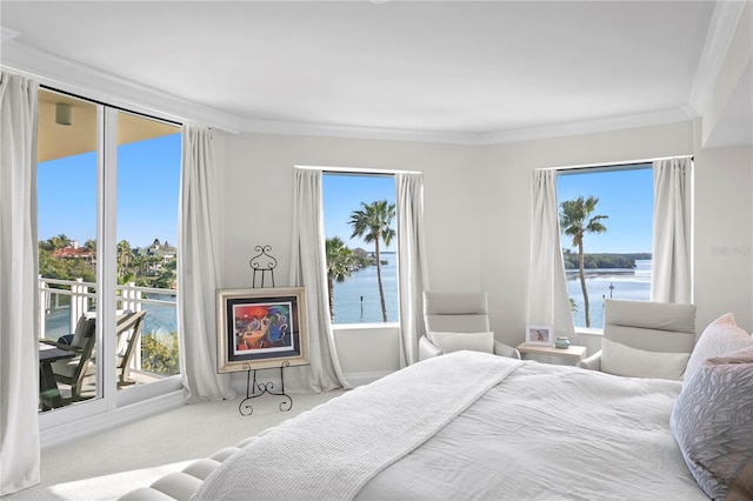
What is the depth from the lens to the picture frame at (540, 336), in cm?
481.6
